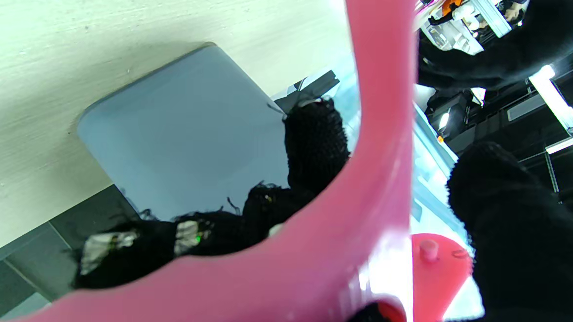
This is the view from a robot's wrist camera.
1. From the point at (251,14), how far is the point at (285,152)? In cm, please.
14.7
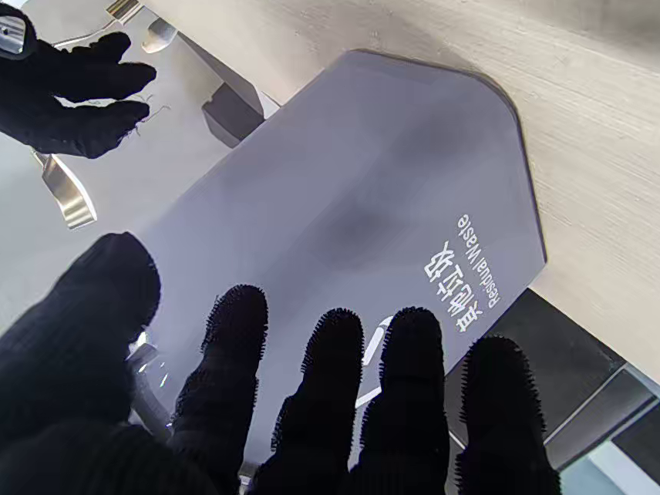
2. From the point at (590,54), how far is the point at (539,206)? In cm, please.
12.5
